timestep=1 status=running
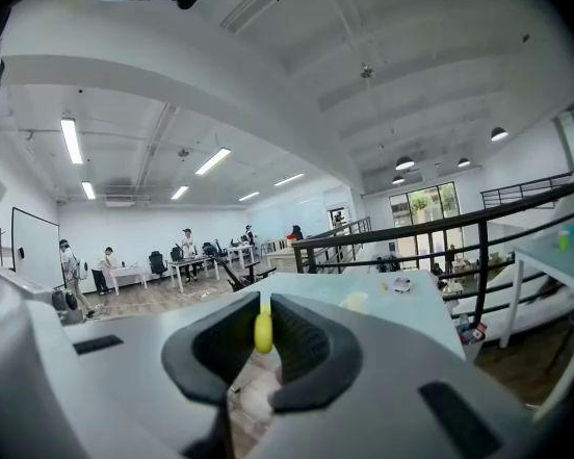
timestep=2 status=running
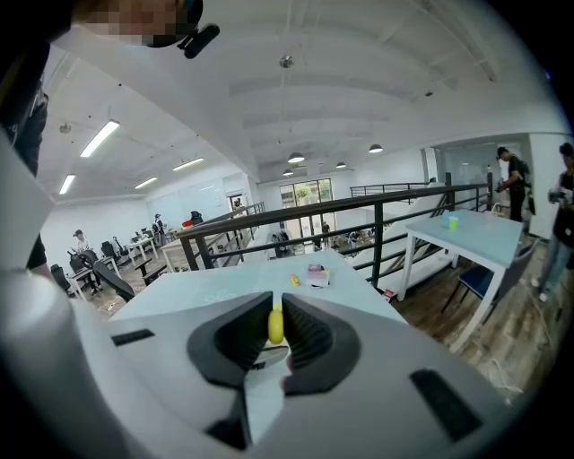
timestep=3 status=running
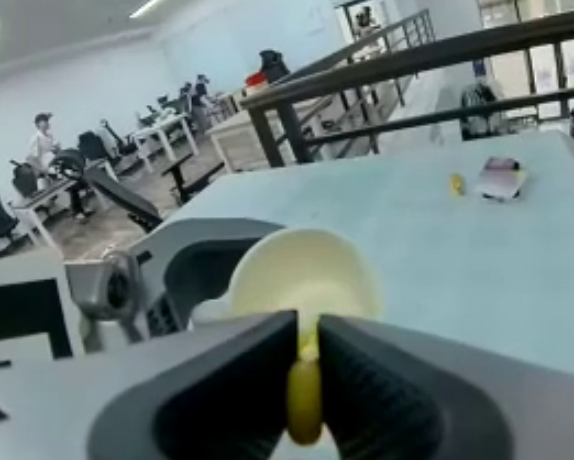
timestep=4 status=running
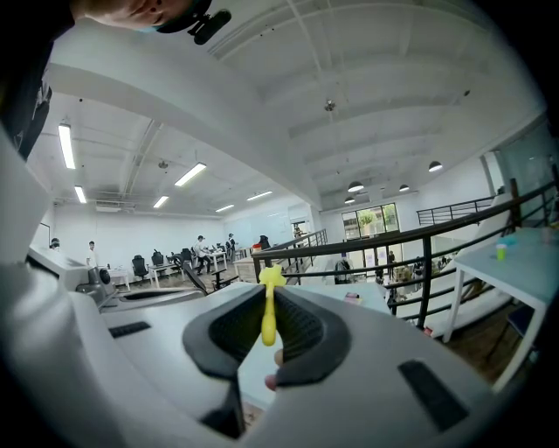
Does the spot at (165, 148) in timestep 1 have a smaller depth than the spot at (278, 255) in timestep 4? No
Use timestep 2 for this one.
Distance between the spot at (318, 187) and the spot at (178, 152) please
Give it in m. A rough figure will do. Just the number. 6.2
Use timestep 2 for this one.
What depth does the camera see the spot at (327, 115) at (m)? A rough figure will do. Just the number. 3.4
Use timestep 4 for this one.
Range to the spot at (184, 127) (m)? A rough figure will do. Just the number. 0.8
